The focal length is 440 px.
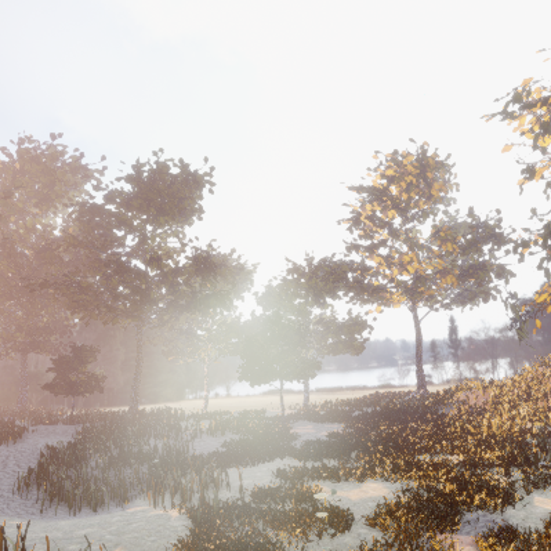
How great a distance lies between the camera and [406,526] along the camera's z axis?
1293 centimetres

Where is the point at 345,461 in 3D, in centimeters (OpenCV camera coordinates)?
(344, 923, 2203)

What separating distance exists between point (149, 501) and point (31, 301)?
143 feet

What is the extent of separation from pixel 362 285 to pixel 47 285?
113ft

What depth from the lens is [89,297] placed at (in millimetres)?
44128

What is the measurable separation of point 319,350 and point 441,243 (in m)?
18.6

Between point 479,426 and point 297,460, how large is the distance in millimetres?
12332

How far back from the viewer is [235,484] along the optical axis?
19.2 metres

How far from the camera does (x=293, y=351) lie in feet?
120

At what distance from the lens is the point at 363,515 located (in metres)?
14.8

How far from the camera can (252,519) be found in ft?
47.0

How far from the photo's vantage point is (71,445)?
87.0 ft

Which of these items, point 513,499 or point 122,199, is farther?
point 122,199

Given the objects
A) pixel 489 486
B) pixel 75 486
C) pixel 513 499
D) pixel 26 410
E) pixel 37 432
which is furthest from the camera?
pixel 26 410

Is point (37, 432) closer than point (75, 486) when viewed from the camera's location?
No

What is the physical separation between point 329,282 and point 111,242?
27058mm

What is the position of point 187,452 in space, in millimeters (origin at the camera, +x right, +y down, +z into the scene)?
(-5268, 10457, 26015)

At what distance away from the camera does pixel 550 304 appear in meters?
36.9

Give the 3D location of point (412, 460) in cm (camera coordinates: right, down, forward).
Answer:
(672, 918, 2216)

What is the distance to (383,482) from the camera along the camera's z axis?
1846cm

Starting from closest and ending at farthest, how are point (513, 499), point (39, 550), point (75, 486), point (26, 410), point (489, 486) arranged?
point (39, 550)
point (513, 499)
point (489, 486)
point (75, 486)
point (26, 410)

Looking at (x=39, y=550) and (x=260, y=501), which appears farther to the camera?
(x=260, y=501)

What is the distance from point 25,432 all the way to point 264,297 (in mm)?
30685
